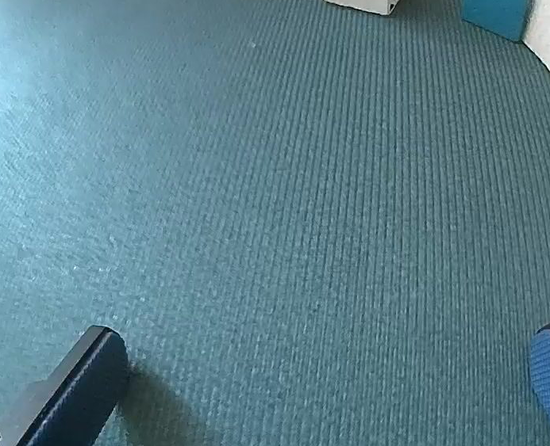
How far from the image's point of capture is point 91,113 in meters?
0.180

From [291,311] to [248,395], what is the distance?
0.025 m

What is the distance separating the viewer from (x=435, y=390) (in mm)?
109

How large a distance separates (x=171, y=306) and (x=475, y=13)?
6.40 inches

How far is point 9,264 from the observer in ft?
0.473

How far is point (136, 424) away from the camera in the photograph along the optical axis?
0.113 meters

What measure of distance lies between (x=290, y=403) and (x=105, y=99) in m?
0.135

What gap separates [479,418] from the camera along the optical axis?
0.103 metres

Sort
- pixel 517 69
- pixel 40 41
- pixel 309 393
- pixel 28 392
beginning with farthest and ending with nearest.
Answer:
pixel 40 41
pixel 517 69
pixel 309 393
pixel 28 392

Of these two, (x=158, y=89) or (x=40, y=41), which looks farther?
(x=40, y=41)

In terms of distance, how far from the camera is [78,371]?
0.094 meters

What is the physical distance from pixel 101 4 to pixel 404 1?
154 mm

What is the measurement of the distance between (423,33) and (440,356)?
132 mm

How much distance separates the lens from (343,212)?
0.141 m

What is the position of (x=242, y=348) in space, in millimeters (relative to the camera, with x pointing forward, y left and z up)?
(122, 9, -32)

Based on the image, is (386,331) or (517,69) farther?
(517,69)

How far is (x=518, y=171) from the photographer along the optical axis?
141 mm

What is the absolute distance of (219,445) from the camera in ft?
0.355

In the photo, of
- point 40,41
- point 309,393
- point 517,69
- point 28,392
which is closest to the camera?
point 28,392

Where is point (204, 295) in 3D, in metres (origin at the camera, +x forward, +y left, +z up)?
(0.131, 0.019, -0.020)

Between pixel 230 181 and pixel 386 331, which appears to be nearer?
pixel 386 331

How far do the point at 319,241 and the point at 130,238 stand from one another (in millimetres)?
56

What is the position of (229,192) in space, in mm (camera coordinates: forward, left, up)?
(150, 14, 9)
